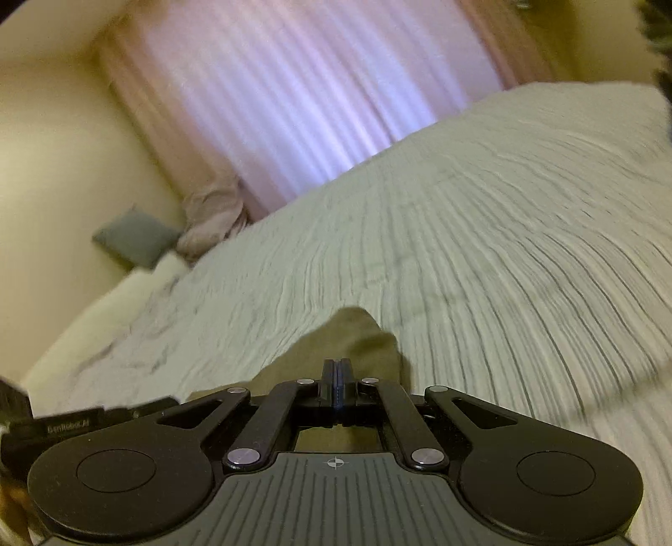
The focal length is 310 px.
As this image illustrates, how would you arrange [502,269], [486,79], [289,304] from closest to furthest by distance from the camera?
[502,269] → [289,304] → [486,79]

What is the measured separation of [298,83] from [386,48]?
53.3 centimetres

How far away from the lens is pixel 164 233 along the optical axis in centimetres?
145.9

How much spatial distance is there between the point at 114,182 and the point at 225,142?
0.725m

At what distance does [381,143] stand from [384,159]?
69.5 centimetres

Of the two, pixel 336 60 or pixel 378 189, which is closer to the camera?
pixel 378 189

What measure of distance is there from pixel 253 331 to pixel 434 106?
5.256ft

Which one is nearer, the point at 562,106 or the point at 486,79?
the point at 562,106

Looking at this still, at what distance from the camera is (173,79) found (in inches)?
57.82

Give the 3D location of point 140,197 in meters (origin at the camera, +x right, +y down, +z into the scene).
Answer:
(-1.193, -0.563, 1.576)

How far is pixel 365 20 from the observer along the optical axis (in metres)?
1.248

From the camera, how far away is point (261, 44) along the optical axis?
1359 millimetres

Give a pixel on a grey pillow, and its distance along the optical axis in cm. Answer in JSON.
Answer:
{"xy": [134, 237], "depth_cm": 133.1}

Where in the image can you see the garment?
(357, 340)

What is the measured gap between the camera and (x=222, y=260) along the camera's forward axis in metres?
1.168

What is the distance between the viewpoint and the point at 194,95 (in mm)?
1534

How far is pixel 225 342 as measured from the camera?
55.0cm

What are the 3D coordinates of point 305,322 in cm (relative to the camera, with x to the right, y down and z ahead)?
(-4.6, 4.7, 45.1)

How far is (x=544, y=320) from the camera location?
20.5 centimetres
